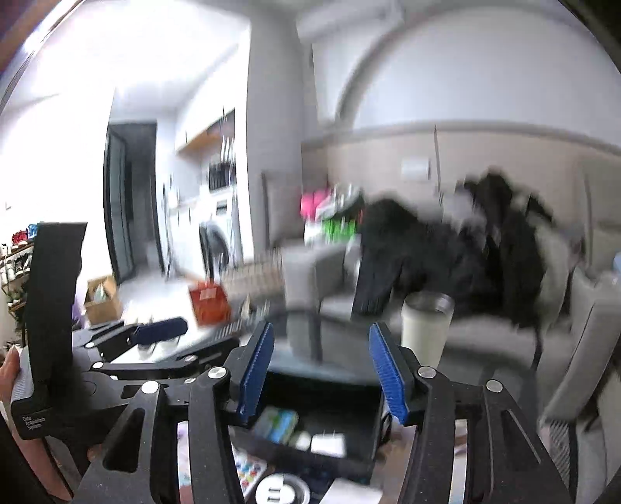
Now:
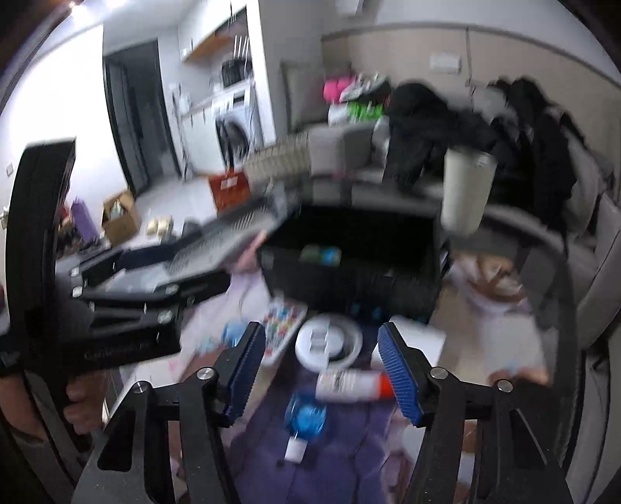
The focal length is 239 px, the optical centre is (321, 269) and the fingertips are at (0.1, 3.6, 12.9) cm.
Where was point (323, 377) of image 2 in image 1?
out of view
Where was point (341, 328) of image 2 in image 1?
[292, 486]
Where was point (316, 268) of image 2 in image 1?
[270, 444]
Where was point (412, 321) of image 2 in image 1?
[354, 482]
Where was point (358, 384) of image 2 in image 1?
out of view
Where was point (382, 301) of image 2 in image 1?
[327, 468]
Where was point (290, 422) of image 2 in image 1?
out of view
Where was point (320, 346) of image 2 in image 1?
[275, 498]
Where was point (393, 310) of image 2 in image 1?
[337, 474]
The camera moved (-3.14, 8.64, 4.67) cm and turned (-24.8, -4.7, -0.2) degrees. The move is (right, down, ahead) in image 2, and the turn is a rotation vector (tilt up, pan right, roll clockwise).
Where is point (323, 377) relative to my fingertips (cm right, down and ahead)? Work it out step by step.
In image 1: out of view, so can't triangulate
Estimated depth: about 18.0 cm
Right of the camera: about 0.1 cm
Down from the camera: about 8.8 cm
From the fingertips = (right, down, depth) - fingertips = (0.1, 8.8, 18.0) - (0.1, 3.6, 12.9) = (0.0, 5.2, 5.1) cm
Is that point where the fingertips would close? no
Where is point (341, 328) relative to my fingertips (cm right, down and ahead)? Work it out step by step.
In image 1: (292, 486)
Lens distortion: too large to triangulate
Estimated depth: about 21.8 cm
Right of the camera = (x - centre x) * depth / focal length = (341 - 321) * 21.8 / 239 = 1.8 cm
Down from the camera = (y - centre y) * depth / focal length = (328 - 269) * 21.8 / 239 = 5.4 cm
From the fingertips = (right, down, depth) - fingertips = (1.8, 5.4, 21.8) - (0.1, 3.6, 12.9) = (1.7, 1.8, 8.9) cm
Is that point where the fingertips would close? no
